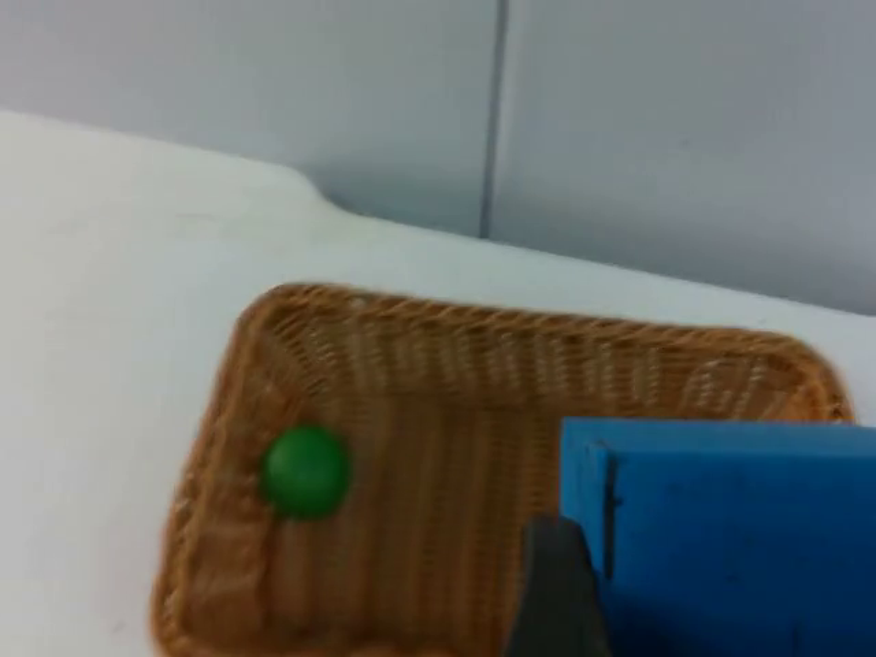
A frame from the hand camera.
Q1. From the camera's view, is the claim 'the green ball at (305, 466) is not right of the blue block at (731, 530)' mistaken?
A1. no

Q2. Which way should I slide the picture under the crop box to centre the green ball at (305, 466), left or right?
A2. right

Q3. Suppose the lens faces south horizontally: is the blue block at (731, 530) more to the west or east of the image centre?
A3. west

